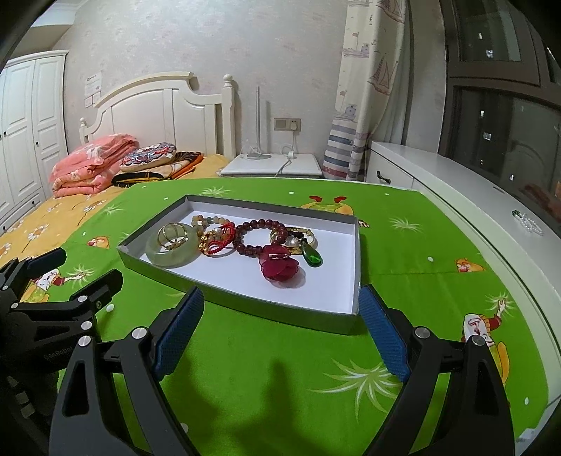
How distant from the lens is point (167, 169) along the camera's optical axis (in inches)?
40.36

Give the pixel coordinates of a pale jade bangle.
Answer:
(172, 250)

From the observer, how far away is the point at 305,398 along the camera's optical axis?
13.1 cm

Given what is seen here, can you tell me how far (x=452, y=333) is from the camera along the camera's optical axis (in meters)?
0.160

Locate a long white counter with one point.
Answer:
(473, 196)

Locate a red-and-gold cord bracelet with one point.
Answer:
(219, 242)

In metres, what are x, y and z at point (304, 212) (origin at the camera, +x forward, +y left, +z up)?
(0.317, -0.033, 0.029)

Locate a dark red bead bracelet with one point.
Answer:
[261,235]

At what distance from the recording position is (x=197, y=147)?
1.367 m

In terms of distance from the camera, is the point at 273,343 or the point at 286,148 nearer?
the point at 273,343

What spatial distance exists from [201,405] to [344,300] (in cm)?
17.1

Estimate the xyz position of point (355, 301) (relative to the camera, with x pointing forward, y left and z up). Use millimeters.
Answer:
(185, -67, -64)

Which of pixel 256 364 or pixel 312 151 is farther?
pixel 312 151

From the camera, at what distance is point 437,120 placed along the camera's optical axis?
0.764m

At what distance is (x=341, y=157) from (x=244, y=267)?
3.216 ft

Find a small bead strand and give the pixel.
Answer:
(529, 223)

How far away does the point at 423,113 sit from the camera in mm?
761

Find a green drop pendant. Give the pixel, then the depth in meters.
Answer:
[312, 258], 0.256 meters

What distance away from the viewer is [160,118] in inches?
48.59

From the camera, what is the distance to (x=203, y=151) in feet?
4.528

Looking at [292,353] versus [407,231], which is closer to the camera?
[292,353]

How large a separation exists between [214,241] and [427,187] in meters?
0.520

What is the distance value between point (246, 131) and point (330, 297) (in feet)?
4.512
